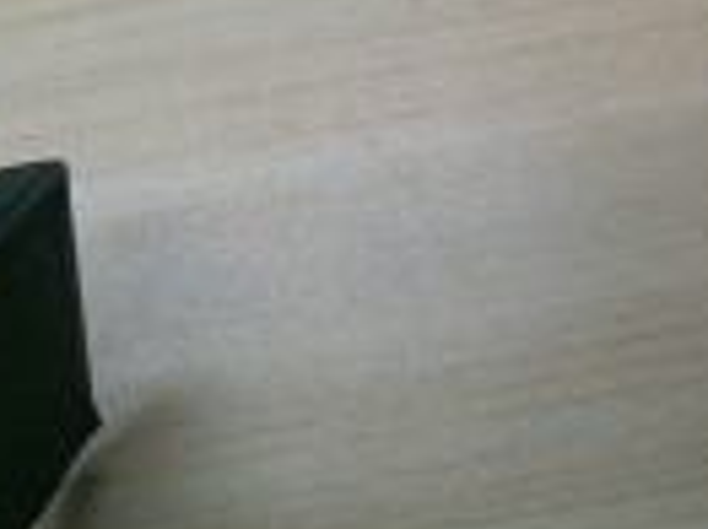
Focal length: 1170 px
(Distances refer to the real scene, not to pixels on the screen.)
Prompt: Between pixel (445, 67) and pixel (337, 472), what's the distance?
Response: 4.8 centimetres

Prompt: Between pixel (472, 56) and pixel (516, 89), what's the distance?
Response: 0.7 centimetres

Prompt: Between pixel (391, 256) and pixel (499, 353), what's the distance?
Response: 1.6 centimetres

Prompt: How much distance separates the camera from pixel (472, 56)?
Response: 13.5 centimetres

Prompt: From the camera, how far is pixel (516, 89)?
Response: 13.2 centimetres

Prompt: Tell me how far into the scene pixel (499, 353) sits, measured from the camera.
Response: 11.9 centimetres

